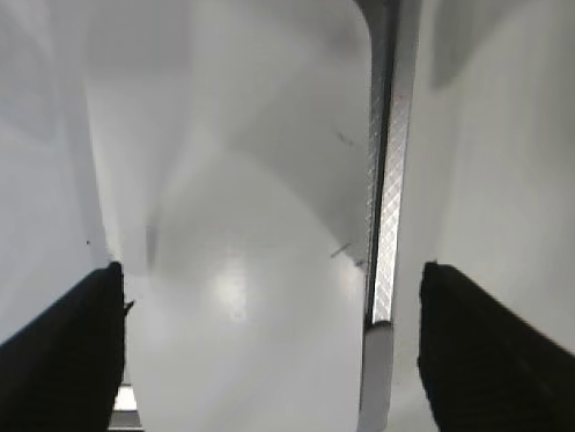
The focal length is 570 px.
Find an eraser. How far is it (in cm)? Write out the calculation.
Location: (231, 218)
Opposite edges: (104, 215), (366, 215)
Size in pixels = 366 - 104 = 262 px
Physical size: about 7.0 cm
Depth = focal length * physical size / size in pixels = 570 * 7.0 / 262 = 15.2 cm
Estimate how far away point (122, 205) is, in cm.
15.3
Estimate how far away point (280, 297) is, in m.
0.159
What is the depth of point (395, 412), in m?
0.231
